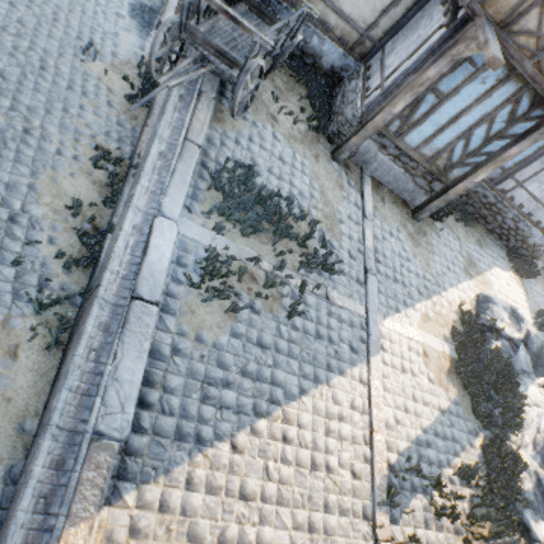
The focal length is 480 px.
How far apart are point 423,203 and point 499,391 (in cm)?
459

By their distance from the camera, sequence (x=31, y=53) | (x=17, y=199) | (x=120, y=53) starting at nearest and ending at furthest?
1. (x=17, y=199)
2. (x=31, y=53)
3. (x=120, y=53)

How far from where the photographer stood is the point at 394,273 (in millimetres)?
9996

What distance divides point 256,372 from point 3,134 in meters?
5.54

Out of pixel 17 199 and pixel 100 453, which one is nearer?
pixel 100 453

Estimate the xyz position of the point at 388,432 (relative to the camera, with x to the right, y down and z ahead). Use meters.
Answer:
(1.96, 2.61, 7.86)

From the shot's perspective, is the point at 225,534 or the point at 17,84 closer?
the point at 225,534

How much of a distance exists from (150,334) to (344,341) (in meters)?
3.40

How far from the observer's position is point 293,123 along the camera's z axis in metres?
10.3

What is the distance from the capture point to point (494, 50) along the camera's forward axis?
6.97 meters

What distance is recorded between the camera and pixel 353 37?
1093cm

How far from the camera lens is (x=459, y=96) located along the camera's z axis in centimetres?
935

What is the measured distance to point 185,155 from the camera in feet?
25.7

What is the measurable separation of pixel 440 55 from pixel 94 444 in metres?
8.10

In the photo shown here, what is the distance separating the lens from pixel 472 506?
808cm

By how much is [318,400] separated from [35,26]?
9391mm

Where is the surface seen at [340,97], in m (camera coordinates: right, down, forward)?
(1.68, -4.17, 11.24)

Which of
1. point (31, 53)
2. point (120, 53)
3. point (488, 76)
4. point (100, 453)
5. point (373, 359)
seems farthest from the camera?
point (120, 53)

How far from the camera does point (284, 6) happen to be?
10.4 m

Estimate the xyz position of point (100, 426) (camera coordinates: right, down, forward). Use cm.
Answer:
(-171, 158, 544)

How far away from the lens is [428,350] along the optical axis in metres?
9.46

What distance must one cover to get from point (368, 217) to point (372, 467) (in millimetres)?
5123

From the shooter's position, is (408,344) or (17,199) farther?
(408,344)
